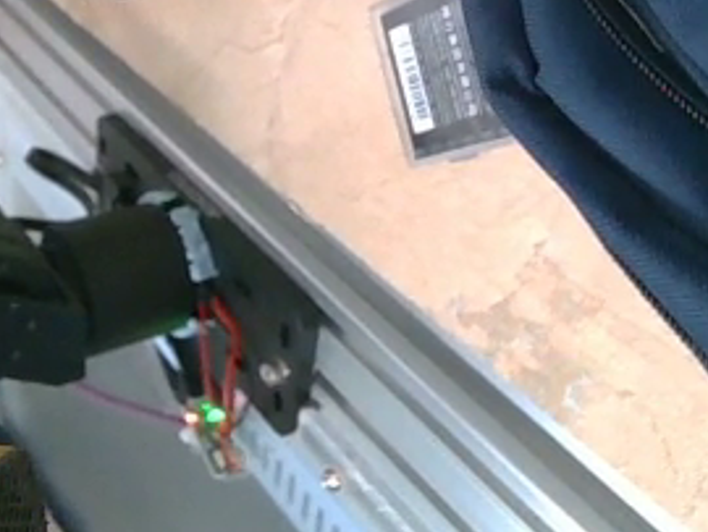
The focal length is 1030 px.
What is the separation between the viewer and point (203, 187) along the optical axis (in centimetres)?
48.8

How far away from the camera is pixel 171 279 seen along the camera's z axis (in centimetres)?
46.5

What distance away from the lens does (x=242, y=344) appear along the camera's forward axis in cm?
47.2

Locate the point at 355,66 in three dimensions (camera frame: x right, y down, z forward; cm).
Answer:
(0.1, -7.2, 36.5)

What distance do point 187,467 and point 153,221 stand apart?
181 mm

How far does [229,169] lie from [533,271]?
0.190 m

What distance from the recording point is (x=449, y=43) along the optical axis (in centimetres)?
30.4

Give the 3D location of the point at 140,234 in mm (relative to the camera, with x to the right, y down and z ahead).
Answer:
(-94, -15, 463)

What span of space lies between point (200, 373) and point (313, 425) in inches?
3.87

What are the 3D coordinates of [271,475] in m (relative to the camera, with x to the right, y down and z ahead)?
(-0.038, 0.097, 0.503)

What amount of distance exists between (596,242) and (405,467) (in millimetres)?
152

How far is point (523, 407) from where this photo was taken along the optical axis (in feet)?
1.115

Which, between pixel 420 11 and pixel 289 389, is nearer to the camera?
pixel 420 11

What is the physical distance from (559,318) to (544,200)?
0.037 metres

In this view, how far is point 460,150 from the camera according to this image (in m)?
0.317

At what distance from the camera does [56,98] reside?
24.46 inches

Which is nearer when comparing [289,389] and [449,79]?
[449,79]

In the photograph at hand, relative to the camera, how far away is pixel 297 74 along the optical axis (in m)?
0.398

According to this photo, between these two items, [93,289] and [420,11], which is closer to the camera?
[420,11]

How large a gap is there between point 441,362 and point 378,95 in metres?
0.097

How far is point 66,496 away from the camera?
807 mm
